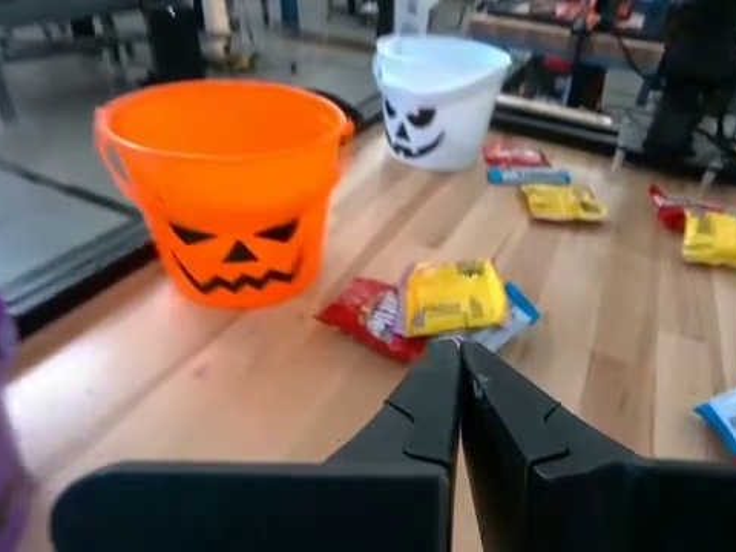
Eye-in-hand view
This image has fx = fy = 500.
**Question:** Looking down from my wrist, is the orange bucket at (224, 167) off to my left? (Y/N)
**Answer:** Y

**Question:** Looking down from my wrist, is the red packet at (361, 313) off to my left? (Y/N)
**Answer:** Y

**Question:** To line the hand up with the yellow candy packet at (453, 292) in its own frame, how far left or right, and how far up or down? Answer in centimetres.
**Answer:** right: 1.3 / down: 6.8

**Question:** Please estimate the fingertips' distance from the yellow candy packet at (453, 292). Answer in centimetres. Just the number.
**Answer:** 23.1

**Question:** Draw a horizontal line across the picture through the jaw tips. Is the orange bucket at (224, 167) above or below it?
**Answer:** above

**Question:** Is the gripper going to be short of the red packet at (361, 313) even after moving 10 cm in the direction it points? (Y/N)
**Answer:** Y

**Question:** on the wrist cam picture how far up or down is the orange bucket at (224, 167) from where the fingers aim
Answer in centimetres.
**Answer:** up: 2.1

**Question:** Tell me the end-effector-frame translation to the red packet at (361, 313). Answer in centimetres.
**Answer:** left: 4.8 / down: 7.7 / forward: 20.5

